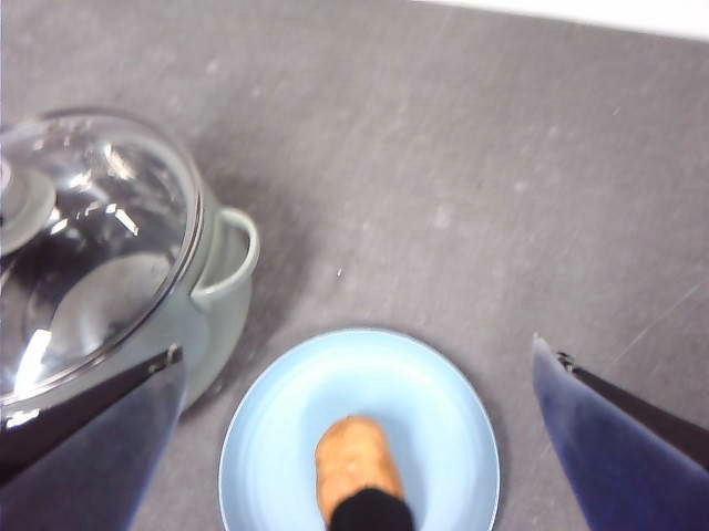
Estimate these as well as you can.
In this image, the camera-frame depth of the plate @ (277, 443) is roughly 38.7 cm.
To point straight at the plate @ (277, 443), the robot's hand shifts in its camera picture down.
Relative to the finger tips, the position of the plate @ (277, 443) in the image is lower.
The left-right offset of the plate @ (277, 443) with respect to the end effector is 6.6 cm left.
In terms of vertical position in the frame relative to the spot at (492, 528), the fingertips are further up.
